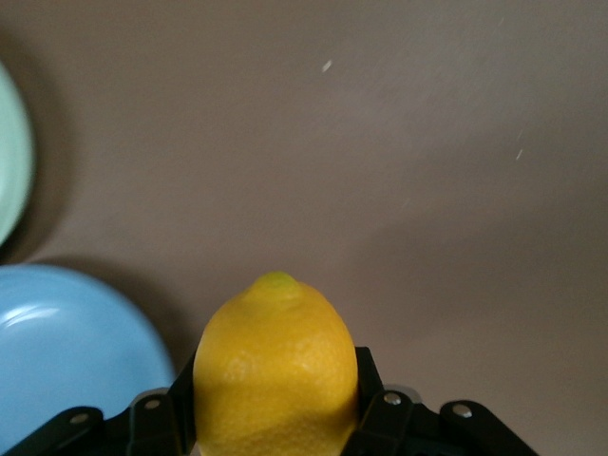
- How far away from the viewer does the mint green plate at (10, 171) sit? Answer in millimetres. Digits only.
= 247
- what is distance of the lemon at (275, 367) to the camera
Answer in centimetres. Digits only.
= 11.4
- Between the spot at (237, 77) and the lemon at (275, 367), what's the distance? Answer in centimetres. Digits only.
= 21.9
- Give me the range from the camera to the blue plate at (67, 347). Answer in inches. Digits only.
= 10.7
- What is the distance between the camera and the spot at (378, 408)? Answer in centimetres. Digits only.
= 10.9
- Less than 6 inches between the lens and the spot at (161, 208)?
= no
